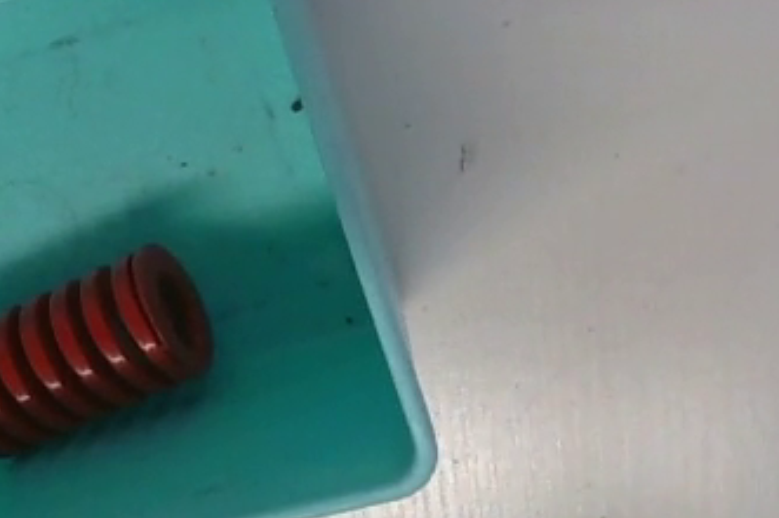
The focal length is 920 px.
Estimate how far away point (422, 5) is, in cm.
19.2
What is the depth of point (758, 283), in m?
0.21
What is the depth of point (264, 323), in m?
0.21
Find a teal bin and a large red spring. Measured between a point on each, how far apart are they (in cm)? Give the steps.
Teal bin: pixel (8, 57), depth ≈ 19.5 cm
Large red spring: pixel (123, 333), depth ≈ 18.6 cm
Gap in the image plane ≈ 6.5 cm
Depth gap = 19.5 − 18.6 = 0.9 cm
Straight-line distance = √(gap in the image plane² + depth gap²) = √(6.5² + 0.9²) = 6.6 cm
